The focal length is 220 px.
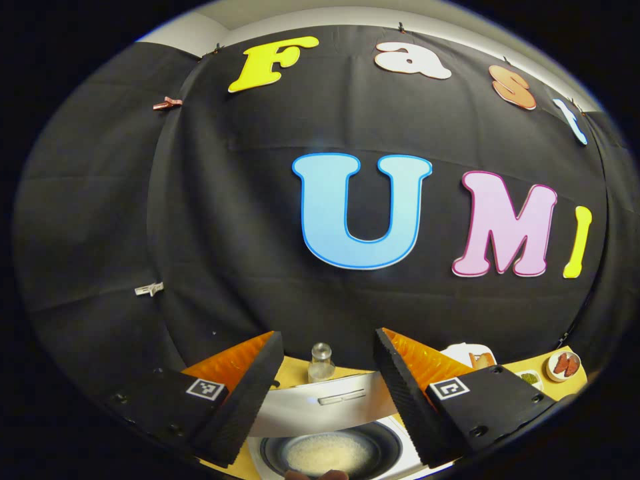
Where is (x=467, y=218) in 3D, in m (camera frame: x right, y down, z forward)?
(0.355, -0.061, 0.423)

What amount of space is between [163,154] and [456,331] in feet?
3.687

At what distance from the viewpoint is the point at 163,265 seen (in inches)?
22.84

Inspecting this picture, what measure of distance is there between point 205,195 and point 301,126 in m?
0.349

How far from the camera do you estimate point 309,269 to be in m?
0.526

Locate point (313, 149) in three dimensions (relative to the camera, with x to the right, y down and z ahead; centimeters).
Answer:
(-1.6, -25.2, 48.1)

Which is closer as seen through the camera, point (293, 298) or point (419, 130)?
point (419, 130)

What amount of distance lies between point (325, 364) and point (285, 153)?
551mm

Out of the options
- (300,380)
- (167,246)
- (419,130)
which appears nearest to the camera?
(419,130)

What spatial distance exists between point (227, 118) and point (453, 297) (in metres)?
0.867

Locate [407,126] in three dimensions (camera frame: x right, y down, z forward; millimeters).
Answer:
(211, -318, 423)

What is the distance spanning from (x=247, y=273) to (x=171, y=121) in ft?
2.282

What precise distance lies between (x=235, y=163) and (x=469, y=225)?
63.5 cm

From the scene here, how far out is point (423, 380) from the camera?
73mm

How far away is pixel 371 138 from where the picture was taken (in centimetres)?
44.9

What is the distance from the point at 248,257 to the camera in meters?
0.556

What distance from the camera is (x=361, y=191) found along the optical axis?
0.475 m

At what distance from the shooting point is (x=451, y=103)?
0.374m

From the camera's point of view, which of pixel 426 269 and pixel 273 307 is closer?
pixel 426 269

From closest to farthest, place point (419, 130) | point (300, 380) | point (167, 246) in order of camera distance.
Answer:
point (419, 130)
point (300, 380)
point (167, 246)

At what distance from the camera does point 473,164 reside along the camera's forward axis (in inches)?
15.57

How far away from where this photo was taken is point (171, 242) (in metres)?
0.586
